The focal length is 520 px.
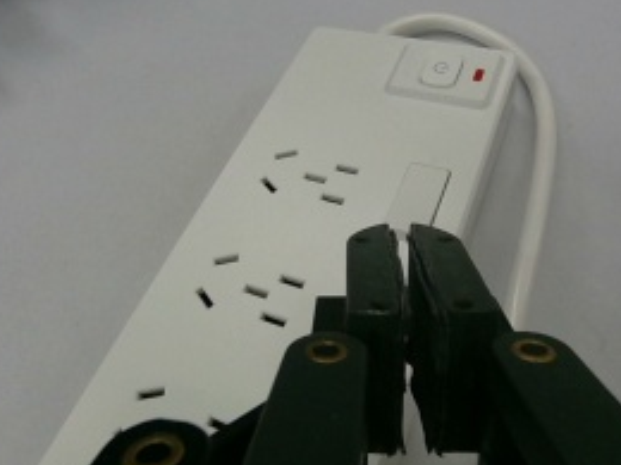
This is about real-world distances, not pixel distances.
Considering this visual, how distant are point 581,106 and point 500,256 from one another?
79 mm

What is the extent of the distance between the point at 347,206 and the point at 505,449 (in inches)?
4.19

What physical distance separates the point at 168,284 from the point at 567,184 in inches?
5.57

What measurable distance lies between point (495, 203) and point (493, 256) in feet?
0.07

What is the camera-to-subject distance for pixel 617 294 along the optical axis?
156 mm

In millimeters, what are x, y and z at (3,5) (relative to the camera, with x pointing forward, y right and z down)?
(333, -186, -139)

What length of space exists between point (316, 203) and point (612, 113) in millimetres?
125

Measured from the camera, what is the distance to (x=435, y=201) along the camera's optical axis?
0.520ft

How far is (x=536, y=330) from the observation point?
0.15 metres

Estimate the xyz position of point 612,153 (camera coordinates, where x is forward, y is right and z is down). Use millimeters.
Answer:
(184, 113, -29)

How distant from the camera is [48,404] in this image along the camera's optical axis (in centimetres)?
17.7

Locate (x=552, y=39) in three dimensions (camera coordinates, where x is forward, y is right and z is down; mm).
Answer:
(223, 109, -87)

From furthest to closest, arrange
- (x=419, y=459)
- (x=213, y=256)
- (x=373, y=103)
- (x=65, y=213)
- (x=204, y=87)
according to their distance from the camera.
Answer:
(x=204, y=87) > (x=65, y=213) > (x=373, y=103) > (x=213, y=256) > (x=419, y=459)

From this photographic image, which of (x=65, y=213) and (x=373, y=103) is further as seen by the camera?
(x=65, y=213)

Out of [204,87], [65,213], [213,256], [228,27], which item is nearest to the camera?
[213,256]

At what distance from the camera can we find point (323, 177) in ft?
0.57

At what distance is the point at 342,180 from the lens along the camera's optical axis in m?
0.17

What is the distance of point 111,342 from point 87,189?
7.6cm

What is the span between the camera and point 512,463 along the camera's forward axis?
0.07 meters

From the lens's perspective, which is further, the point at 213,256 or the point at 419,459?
the point at 213,256

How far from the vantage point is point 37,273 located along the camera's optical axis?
0.685 feet

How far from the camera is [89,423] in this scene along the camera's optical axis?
0.469 feet

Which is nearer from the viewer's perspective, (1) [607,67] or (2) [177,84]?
(1) [607,67]
